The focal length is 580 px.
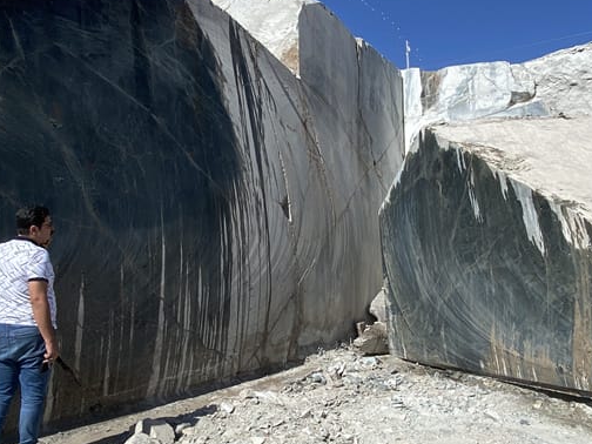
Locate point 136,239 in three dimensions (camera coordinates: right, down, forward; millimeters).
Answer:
(-708, 75, 2590)

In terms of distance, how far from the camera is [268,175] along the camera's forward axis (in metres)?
3.66

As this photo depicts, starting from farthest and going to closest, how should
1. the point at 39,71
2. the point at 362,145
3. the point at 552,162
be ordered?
the point at 362,145
the point at 552,162
the point at 39,71

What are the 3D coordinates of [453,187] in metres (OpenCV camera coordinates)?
(0.85, -0.19, 3.09)

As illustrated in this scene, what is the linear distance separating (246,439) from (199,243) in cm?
107

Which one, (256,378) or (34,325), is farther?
(256,378)

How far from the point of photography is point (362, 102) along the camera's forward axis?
557 centimetres

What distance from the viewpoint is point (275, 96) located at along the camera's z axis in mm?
3943

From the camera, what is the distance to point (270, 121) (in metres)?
3.82

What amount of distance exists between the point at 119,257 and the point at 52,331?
0.62 m

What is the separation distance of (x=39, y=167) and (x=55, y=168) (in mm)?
65

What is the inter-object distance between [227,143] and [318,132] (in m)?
1.49

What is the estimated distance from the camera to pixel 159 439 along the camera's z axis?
2.20 metres

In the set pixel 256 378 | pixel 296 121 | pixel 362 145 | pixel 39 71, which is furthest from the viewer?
pixel 362 145

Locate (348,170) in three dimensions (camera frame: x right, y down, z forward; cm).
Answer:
(46, -45, 510)

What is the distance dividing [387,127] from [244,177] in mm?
3185

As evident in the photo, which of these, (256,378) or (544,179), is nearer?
(544,179)

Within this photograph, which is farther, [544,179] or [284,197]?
[284,197]

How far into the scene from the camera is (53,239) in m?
2.29

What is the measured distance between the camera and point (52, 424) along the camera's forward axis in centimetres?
229

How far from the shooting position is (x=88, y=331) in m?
2.40

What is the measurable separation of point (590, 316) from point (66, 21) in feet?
8.22

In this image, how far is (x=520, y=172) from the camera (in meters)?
2.71
